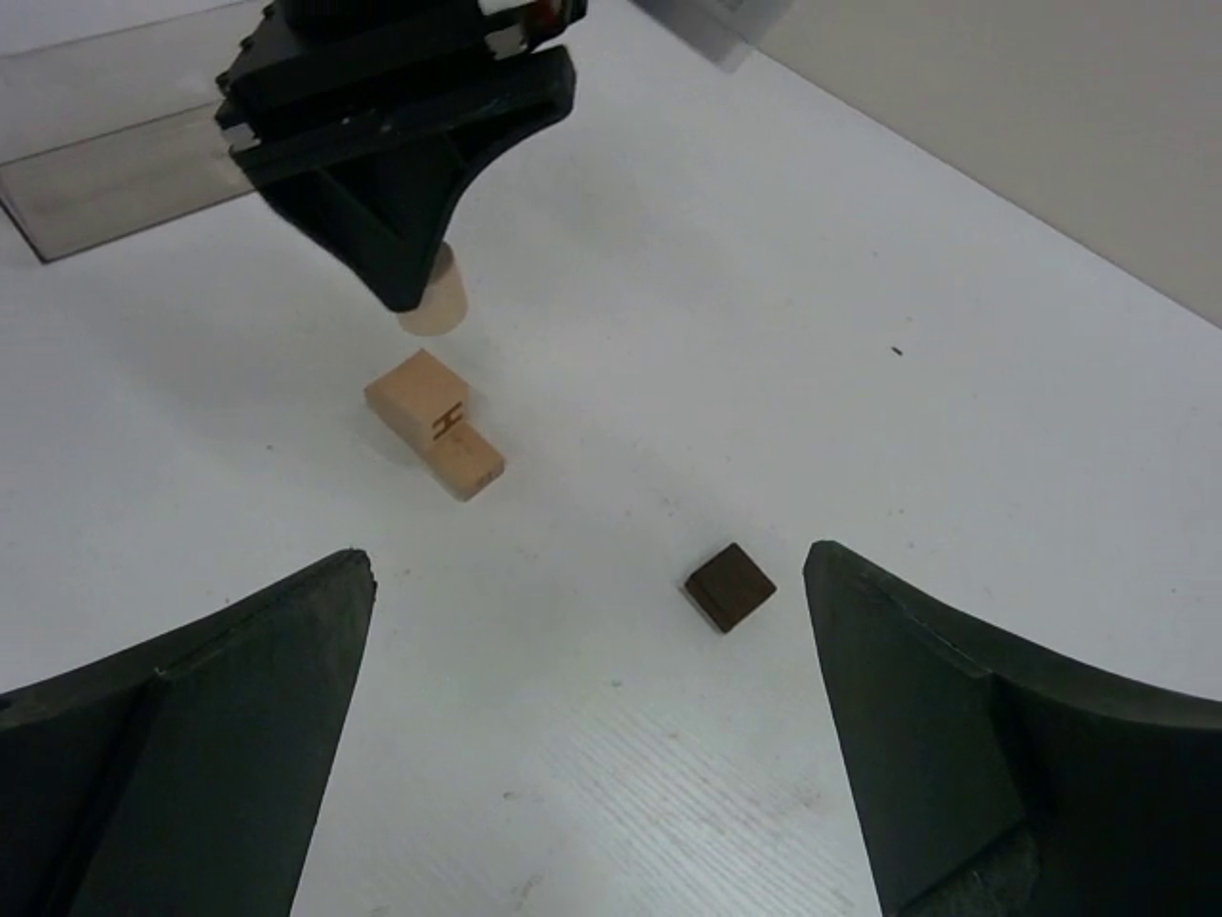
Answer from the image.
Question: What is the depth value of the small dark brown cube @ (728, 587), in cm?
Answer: 34.1 cm

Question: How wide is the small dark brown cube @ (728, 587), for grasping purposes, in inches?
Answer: 1.3 in

